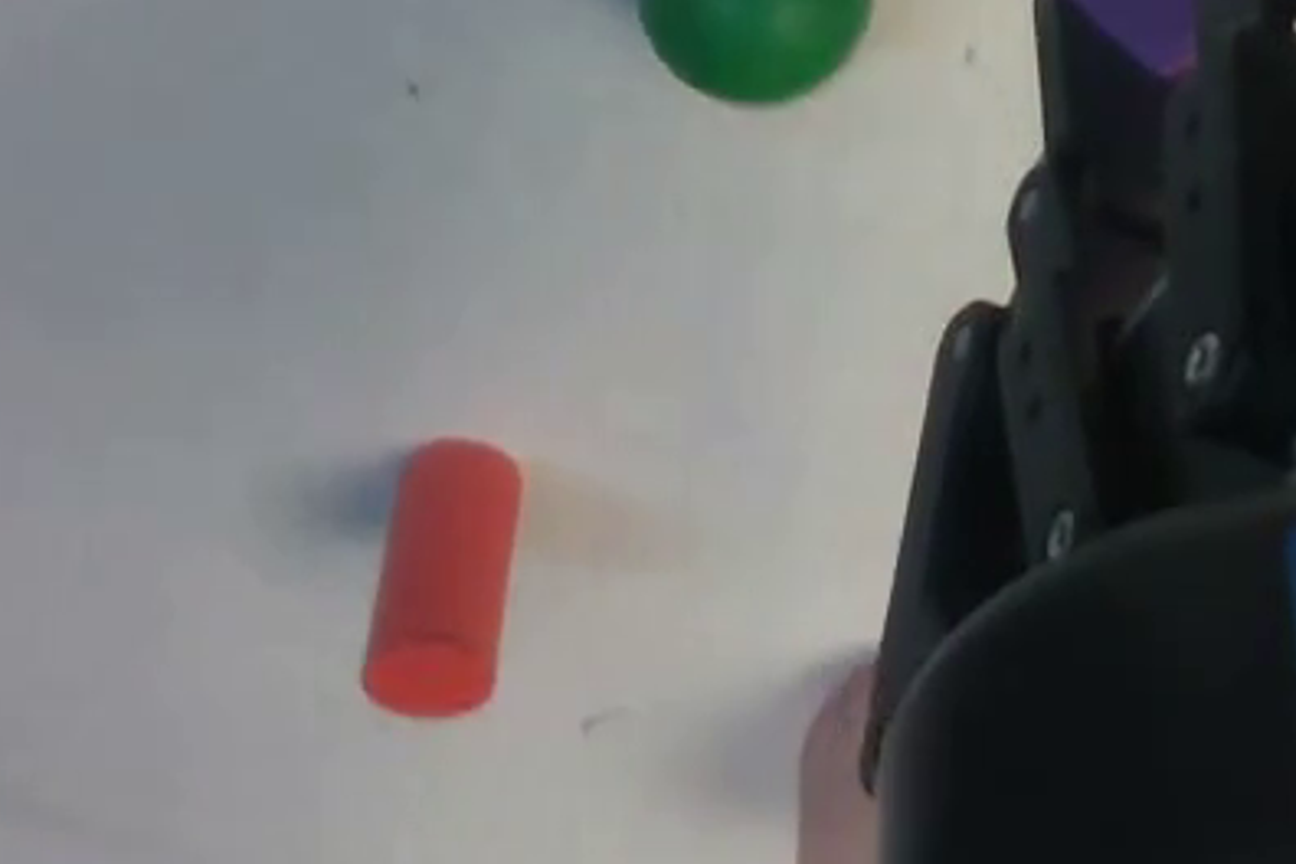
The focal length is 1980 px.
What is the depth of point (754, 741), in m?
0.56
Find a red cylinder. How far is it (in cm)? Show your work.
Location: (456, 495)
Edges: (422, 714), (470, 444)
Size in the image = √((470 − 422)² + (714 − 444)²) = 274 px
Actual size ≈ 6.5 cm
Depth = focal length × actual size / size in the image = 1980 × 6.5 / 274 = 47.0 cm
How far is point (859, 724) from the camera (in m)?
0.53
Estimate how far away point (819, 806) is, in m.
0.52
